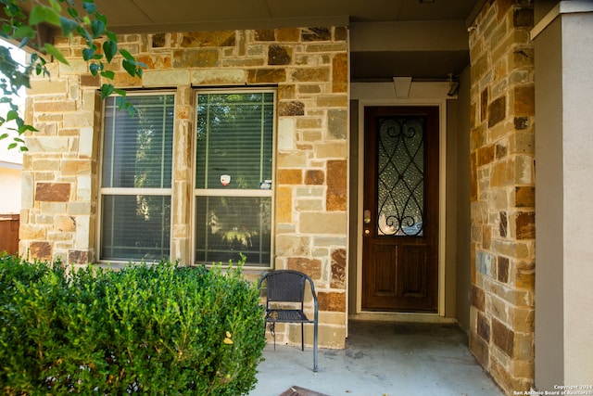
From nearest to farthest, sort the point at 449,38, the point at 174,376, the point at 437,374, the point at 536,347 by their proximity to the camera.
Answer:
the point at 174,376 < the point at 536,347 < the point at 437,374 < the point at 449,38

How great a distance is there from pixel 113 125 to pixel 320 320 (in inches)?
104

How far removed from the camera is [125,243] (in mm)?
3463

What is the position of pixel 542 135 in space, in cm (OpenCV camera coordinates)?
(146, -37, 216)

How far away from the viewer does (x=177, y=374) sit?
4.58 ft

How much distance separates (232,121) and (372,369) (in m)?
2.39

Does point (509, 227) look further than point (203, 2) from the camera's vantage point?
No

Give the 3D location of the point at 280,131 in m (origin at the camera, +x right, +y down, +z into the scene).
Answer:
(-0.14, -0.58, 3.18)

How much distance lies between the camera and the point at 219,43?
3.28 meters

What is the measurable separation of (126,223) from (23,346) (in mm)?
2169

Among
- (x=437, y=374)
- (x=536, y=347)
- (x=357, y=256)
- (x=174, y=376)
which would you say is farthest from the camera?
(x=357, y=256)

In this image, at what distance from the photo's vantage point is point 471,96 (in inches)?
122

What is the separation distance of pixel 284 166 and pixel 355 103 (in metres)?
1.31

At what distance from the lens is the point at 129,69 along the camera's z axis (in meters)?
1.56

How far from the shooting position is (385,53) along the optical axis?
327 cm

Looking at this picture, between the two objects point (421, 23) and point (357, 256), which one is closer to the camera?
point (421, 23)

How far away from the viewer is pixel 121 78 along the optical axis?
338 cm

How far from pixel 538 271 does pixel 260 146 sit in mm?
2308

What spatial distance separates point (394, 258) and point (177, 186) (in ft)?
7.68

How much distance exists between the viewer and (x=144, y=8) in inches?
120

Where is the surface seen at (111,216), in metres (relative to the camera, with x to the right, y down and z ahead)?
(-1.77, 0.18, 3.49)

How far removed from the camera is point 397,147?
3.94 m

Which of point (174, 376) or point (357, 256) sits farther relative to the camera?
point (357, 256)
